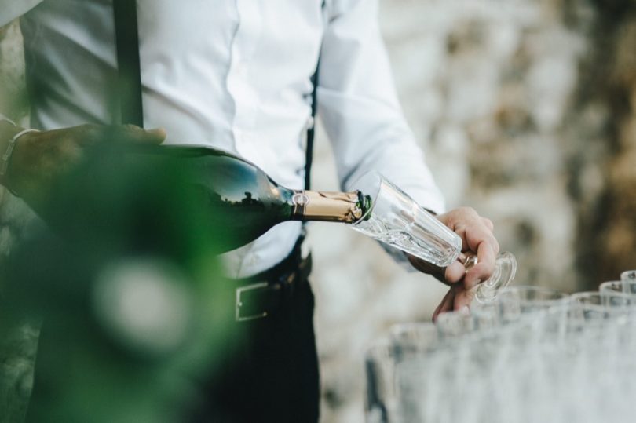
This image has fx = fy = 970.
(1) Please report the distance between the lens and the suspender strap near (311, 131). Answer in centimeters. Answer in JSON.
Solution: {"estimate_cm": 126.2}
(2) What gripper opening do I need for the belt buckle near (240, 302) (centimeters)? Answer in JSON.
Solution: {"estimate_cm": 3.9}
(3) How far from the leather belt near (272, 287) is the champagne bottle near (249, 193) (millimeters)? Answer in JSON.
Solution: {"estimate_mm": 260}
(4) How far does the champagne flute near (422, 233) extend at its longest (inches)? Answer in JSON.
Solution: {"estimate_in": 7.4}
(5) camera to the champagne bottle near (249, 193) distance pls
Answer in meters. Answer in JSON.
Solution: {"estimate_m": 0.967}
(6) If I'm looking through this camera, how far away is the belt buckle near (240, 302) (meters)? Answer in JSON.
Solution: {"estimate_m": 1.168}
